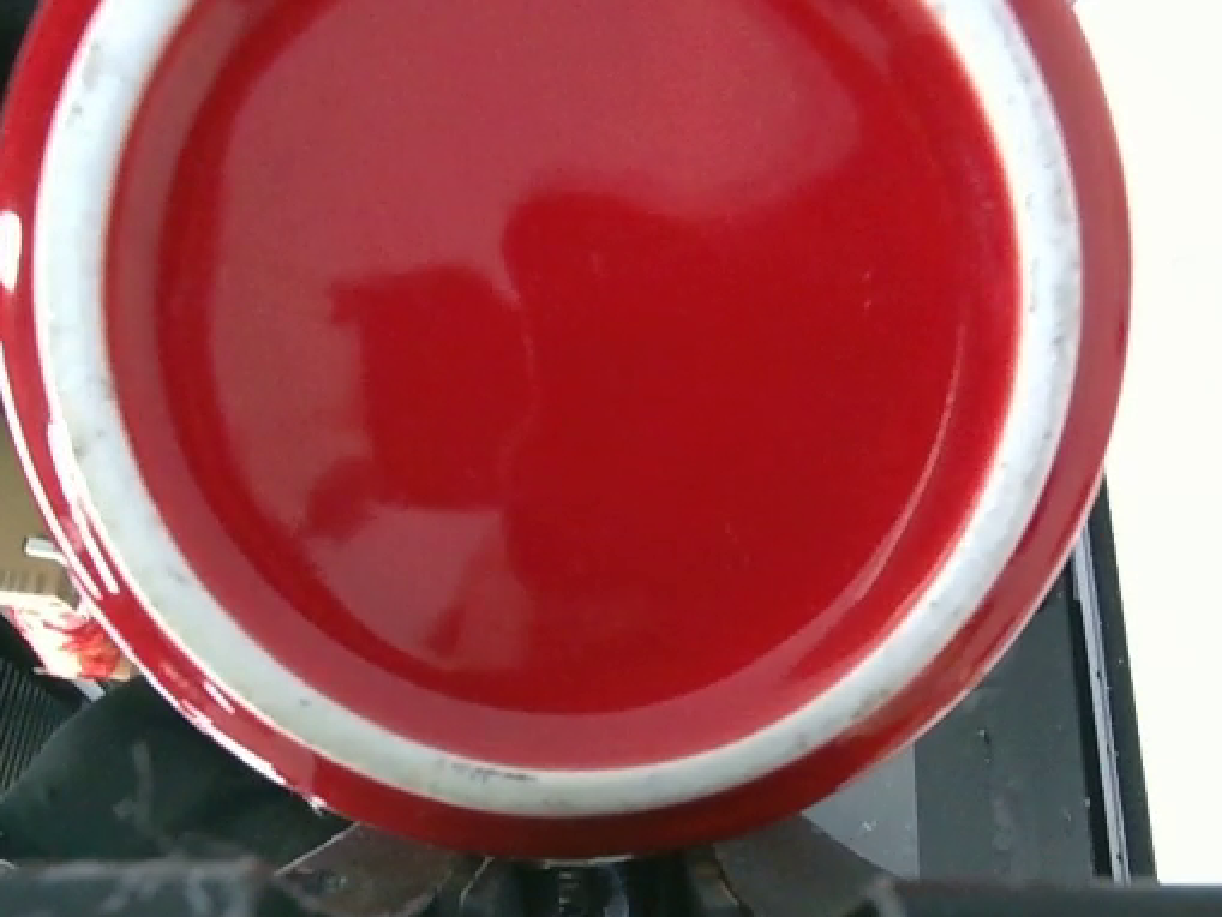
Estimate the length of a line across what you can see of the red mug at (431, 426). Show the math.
Actual span ~ 9.0 cm
Opposite edges: (13, 426), (1110, 426)
Apparent span = 1110 - 13 = 1097 px
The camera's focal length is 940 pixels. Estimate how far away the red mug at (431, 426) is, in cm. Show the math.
Depth = focal length * actual span / apparent span = 940 * 9.0 / 1097 = 7.7 cm
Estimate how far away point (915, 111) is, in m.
0.08
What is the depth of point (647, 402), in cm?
8.1
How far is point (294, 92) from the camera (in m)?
0.08
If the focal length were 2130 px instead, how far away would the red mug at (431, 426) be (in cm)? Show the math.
Depth = focal length * actual span / apparent span = 2130 * 9.0 / 1097 = 17.5 cm
